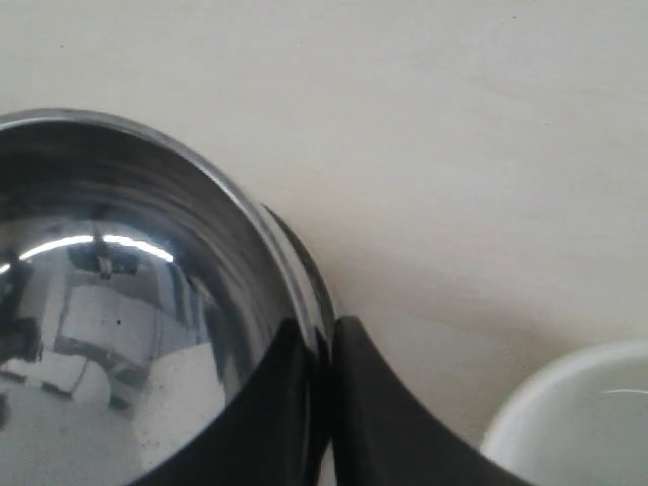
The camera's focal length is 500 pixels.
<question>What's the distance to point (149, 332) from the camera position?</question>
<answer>Around 14.7 centimetres.</answer>
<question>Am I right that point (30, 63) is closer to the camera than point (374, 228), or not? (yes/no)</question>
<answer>no</answer>
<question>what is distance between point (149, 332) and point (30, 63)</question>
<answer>approx 24.2 centimetres</answer>
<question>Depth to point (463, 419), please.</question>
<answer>Roughly 21.8 centimetres.</answer>
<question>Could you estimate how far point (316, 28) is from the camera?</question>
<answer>25.9 centimetres, roughly.</answer>
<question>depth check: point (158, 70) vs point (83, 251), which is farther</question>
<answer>My answer is point (158, 70).</answer>
